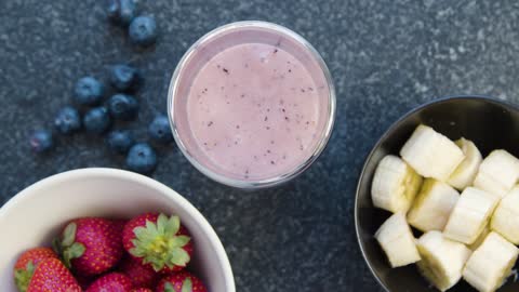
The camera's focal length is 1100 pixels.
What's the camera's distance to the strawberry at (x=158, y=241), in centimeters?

The strawberry at (x=158, y=241) sits about 51.6 centimeters away.

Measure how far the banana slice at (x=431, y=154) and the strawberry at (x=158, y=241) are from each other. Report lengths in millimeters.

My estimate is 144 millimeters.

